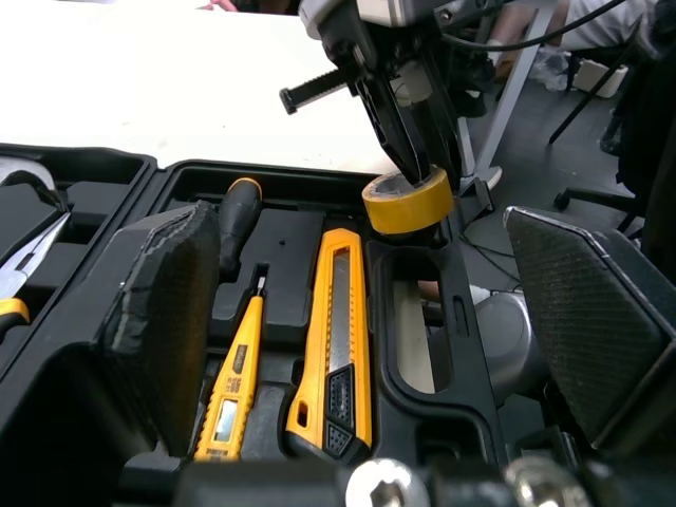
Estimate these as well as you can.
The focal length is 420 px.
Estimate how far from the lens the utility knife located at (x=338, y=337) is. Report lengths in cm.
approximately 20.6 centimetres
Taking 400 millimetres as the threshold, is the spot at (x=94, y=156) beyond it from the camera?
nope
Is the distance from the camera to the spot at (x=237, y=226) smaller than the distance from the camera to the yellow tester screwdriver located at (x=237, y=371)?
nope
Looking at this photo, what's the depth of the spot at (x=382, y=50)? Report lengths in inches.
approximately 8.0 inches
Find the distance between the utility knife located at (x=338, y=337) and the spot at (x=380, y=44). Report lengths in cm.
approximately 14.6 centimetres
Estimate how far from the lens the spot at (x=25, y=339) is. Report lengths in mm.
approximately 182 millimetres
